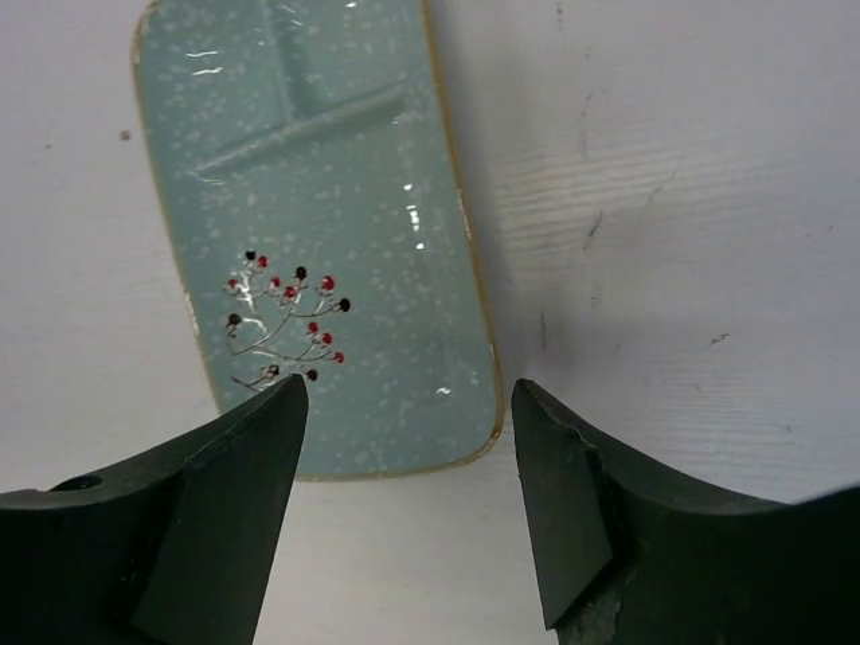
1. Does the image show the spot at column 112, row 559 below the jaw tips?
Yes
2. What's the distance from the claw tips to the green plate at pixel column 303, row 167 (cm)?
About 12.2 cm
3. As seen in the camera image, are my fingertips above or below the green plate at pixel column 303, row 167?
Below
